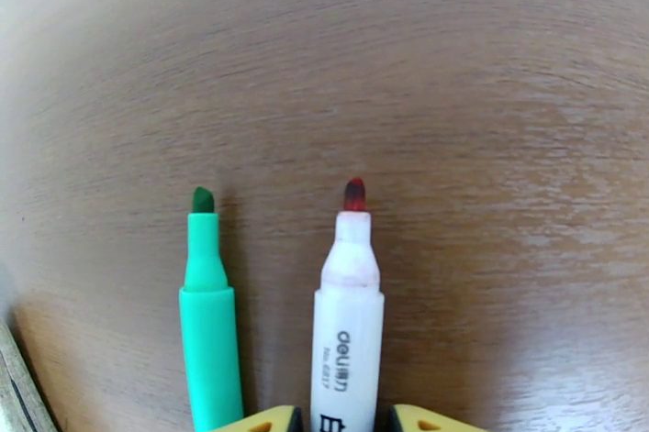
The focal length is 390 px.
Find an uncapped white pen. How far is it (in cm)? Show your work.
Pixel: (349, 339)
Edge pixels: (313, 334), (382, 339)
Span in the image = √((382 − 313)² + (339 − 334)²) = 69 px
Physical span ≈ 1.5 cm
Distance from the camera = focal length × physical span ÷ span in the image = 390 × 1.5 ÷ 69 = 8.5 cm
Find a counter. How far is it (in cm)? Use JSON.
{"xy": [552, 119], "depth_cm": 8.3}
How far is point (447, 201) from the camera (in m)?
0.090
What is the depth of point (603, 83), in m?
0.080
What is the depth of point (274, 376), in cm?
10.0
